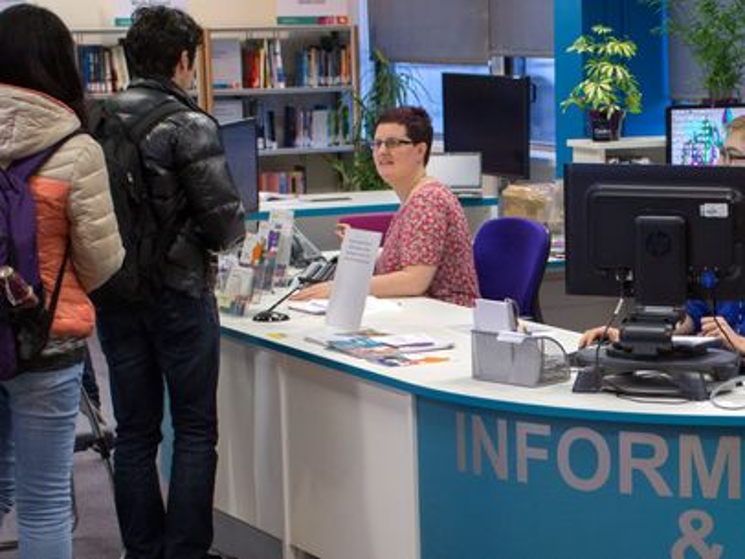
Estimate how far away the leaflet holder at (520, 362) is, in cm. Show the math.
Endpoints: (470, 357), (568, 362)
Actual size ≈ 20.5 cm
Apparent size = √((568 − 470)² + (362 − 357)²) = 98 px
Focal length ≈ 1770 px
Depth = focal length × actual size / apparent size = 1770 × 20.5 / 98 = 370.3 cm
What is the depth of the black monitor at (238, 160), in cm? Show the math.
Endpoints: (236, 120), (251, 214)
Actual size ≈ 33.6 cm
Apparent size = √((251 − 236)² + (214 − 120)²) = 95 px
Depth = focal length × actual size / apparent size = 1770 × 33.6 / 95 = 626.0 cm
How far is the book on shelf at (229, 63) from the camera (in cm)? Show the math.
Endpoints: (226, 38), (228, 89)
Actual size ≈ 28.5 cm
Apparent size = √((228 − 226)² + (89 − 38)²) = 51 px
Depth = focal length × actual size / apparent size = 1770 × 28.5 / 51 = 989.1 cm
